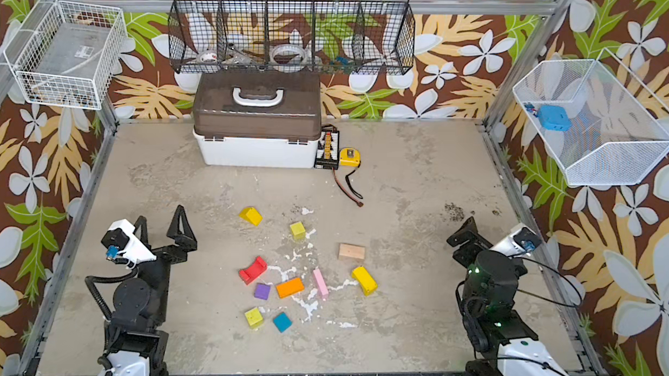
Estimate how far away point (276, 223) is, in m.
1.00
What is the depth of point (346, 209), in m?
1.03
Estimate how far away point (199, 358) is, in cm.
81.1
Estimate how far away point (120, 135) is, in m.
1.20
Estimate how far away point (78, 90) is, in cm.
79.1
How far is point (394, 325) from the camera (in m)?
0.85
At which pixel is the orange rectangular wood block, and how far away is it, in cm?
(287, 289), 89.6 cm
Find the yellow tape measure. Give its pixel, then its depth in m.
(351, 157), 1.110 m
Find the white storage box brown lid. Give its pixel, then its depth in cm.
(243, 117), 95.5 cm
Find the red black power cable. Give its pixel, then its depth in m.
(355, 194), 1.056 m
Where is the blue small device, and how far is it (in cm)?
(556, 117), 87.7 cm
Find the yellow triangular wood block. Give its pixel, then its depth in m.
(249, 213), 1.004 m
